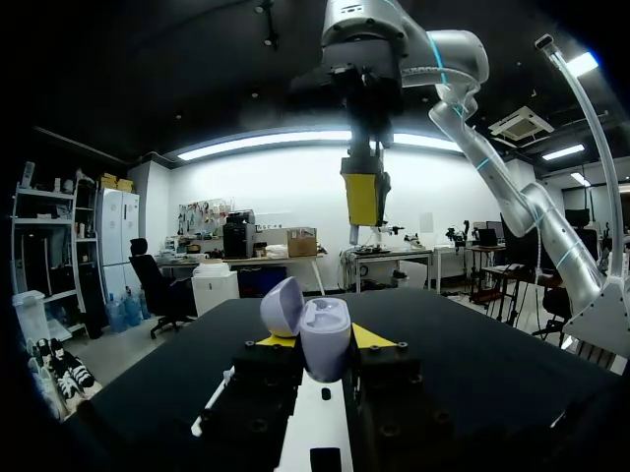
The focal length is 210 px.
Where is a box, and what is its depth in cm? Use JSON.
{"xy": [300, 238], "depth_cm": 244.2}
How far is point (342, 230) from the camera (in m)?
3.10
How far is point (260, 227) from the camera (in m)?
3.02
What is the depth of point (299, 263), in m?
3.04
